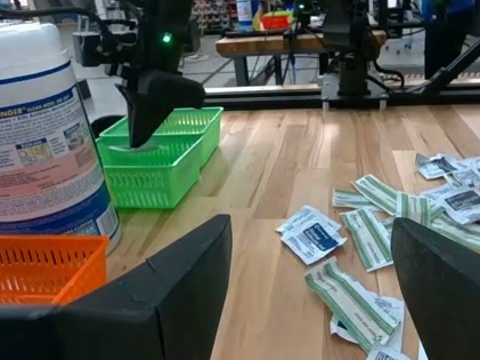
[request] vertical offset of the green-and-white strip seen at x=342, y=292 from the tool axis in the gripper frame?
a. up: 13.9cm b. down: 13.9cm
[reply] b
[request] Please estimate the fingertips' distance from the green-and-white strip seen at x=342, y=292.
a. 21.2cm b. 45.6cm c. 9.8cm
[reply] a
